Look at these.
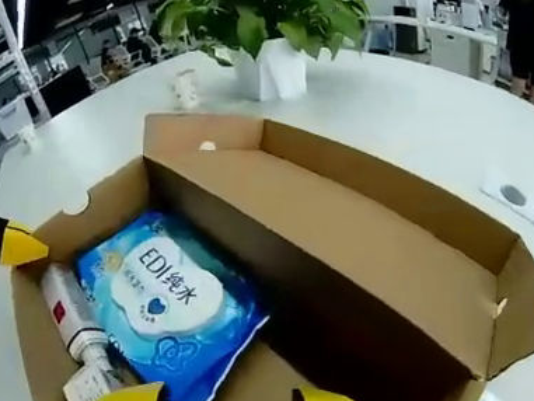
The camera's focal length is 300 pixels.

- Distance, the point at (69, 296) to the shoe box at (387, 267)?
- Best guess: 23.0 cm.
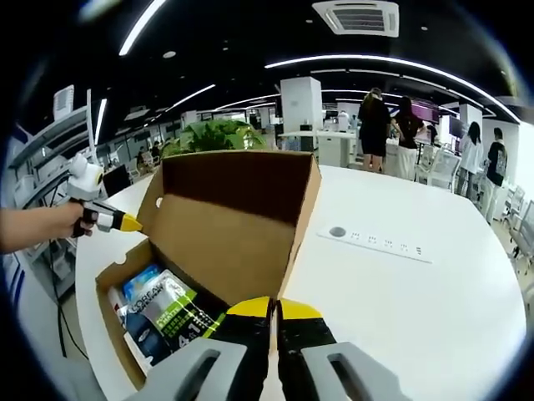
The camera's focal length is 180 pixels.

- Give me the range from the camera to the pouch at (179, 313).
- 17.3 cm, roughly.
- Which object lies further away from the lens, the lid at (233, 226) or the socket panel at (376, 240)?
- The socket panel is more distant.
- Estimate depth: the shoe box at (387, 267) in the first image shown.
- It's 15.0 cm away.
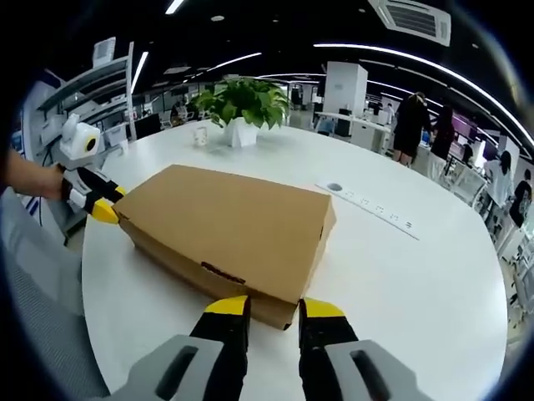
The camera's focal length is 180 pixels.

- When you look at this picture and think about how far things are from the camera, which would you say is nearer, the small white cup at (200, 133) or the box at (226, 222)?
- The box.
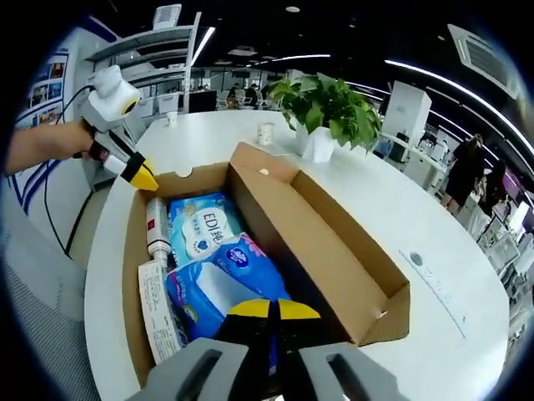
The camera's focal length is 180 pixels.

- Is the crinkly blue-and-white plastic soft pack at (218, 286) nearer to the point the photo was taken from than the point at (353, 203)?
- Yep
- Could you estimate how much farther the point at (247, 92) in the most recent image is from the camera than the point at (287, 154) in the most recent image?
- Around 444.7 cm deeper.
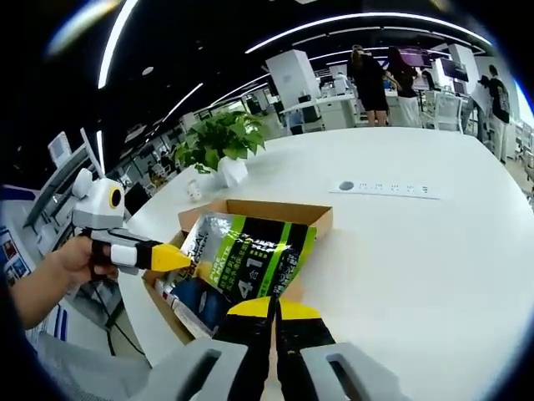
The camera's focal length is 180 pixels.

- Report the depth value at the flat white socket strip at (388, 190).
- I'd say 35.7 cm.
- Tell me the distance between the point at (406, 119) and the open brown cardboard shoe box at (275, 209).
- 275.7 cm
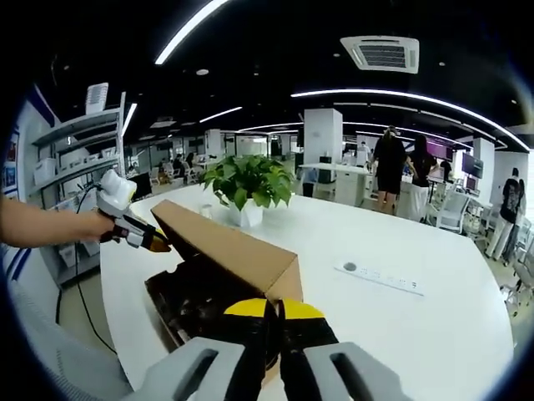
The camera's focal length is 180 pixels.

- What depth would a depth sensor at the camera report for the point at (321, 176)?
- It's roughly 457.4 cm from the lens.
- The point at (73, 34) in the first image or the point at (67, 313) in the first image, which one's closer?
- The nearer one is the point at (67, 313) in the first image.
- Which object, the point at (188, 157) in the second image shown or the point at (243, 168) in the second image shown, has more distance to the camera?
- That would be the point at (188, 157) in the second image shown.
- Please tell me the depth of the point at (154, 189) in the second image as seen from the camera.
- 28.3 cm or so.
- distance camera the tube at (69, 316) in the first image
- It's roughly 17.5 cm from the lens.
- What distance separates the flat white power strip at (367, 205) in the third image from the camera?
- Roughly 37.9 cm.
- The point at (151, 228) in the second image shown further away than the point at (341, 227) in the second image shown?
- Nope
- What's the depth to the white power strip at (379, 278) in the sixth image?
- It's roughly 41.0 cm from the lens.
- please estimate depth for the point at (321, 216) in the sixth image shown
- Estimated at 85.5 cm.
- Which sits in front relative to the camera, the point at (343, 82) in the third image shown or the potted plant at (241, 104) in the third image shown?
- The potted plant at (241, 104) in the third image shown is closest.
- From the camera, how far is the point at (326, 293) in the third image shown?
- Roughly 20.8 cm.
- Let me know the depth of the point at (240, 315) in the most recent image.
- The point at (240, 315) in the most recent image sits about 8.1 cm away.
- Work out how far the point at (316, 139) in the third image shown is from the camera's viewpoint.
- It's 88.1 cm away.
